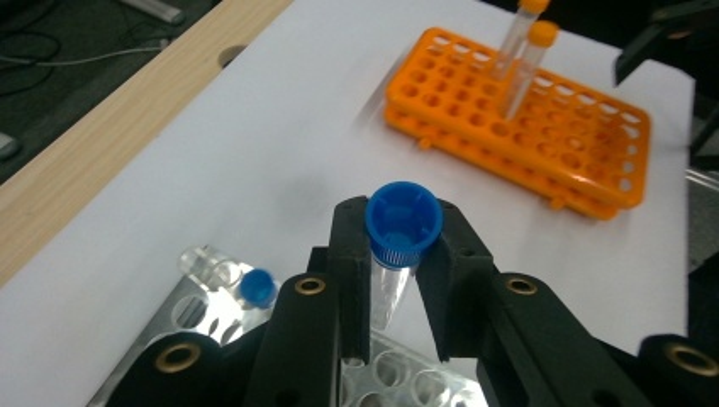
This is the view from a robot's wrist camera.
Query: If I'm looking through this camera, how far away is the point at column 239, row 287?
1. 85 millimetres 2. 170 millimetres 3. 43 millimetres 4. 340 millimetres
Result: 2
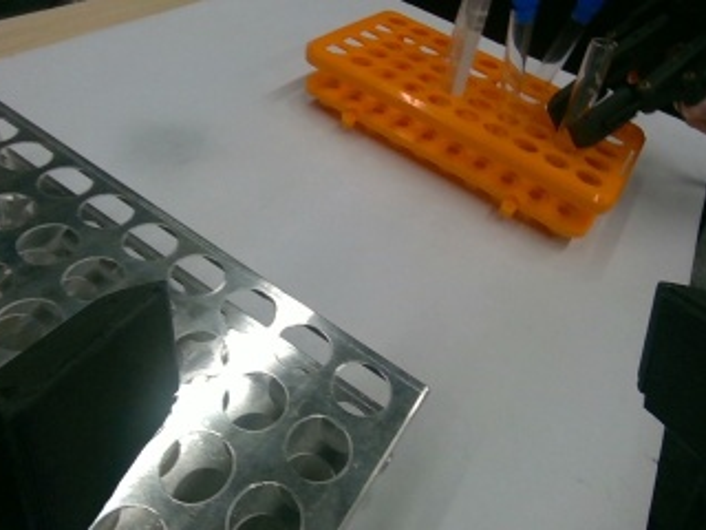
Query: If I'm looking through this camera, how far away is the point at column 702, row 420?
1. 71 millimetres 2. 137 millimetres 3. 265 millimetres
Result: 1
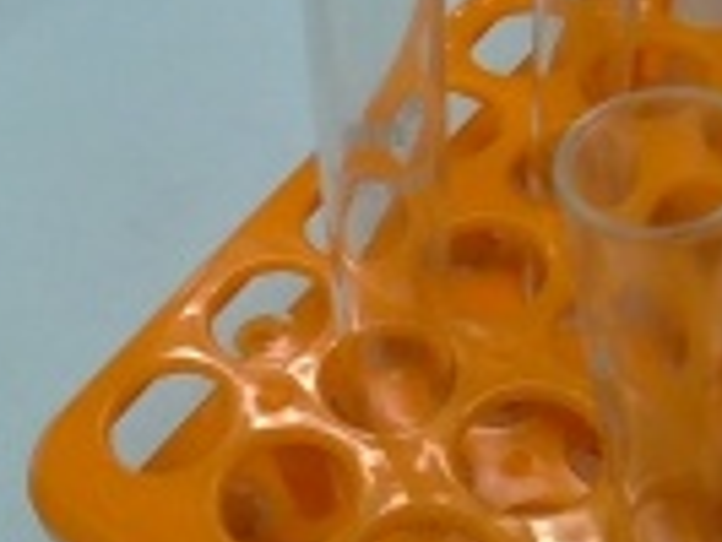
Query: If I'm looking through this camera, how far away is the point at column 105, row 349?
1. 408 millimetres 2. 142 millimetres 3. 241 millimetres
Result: 3
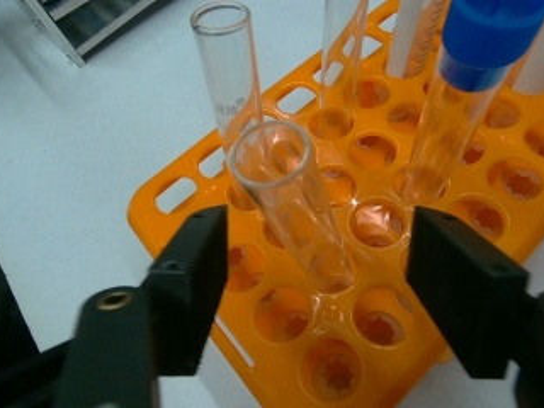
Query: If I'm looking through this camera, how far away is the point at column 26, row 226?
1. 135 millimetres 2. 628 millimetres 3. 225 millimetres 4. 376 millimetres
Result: 3
